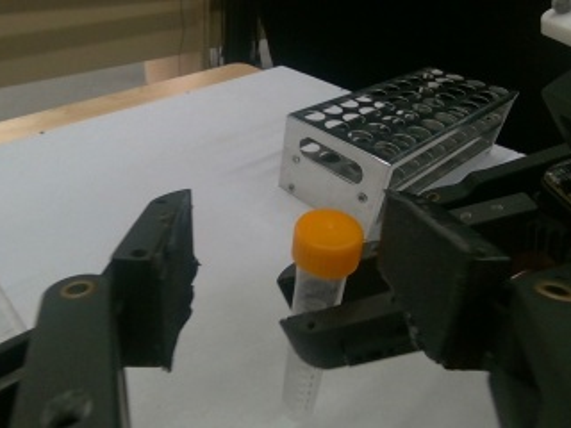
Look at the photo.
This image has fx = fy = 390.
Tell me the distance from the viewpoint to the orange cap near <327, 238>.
12 cm

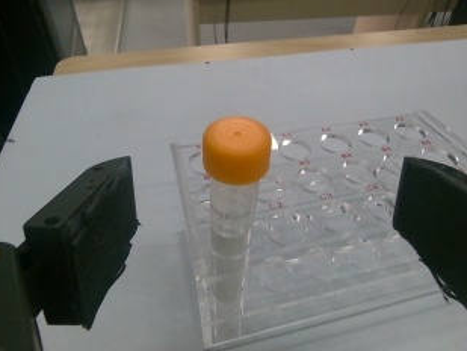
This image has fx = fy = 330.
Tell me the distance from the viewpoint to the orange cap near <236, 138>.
10 cm

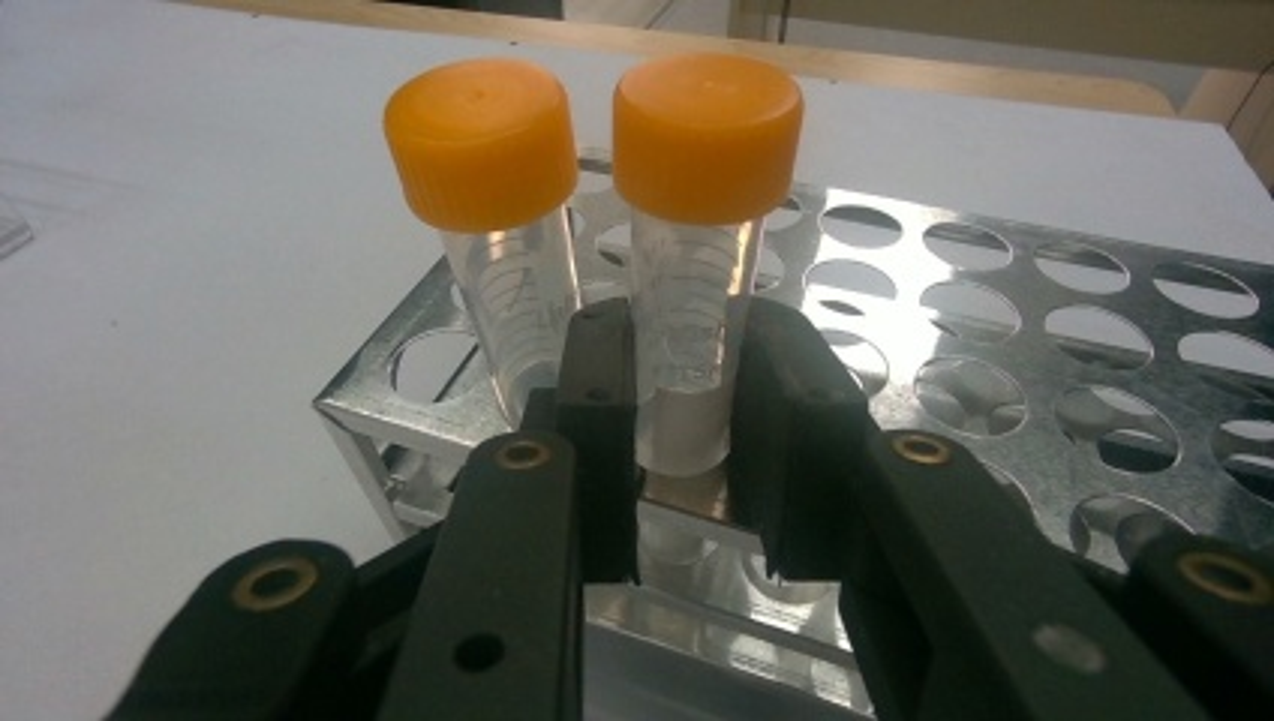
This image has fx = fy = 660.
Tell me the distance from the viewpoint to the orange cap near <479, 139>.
7 cm

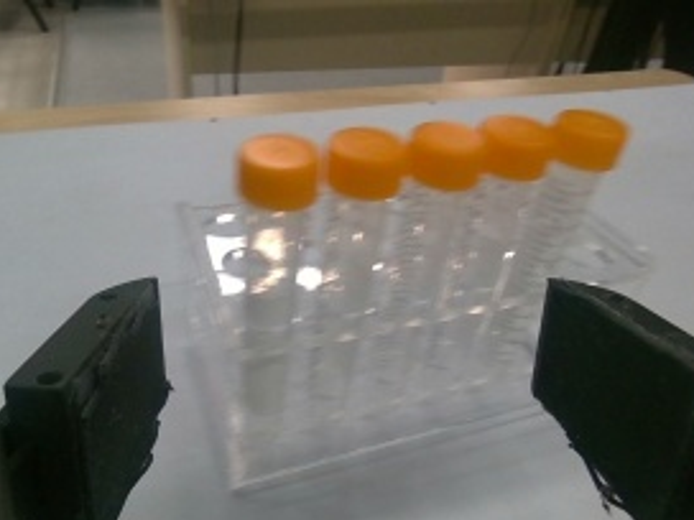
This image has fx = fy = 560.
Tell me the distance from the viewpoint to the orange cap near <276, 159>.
13 cm

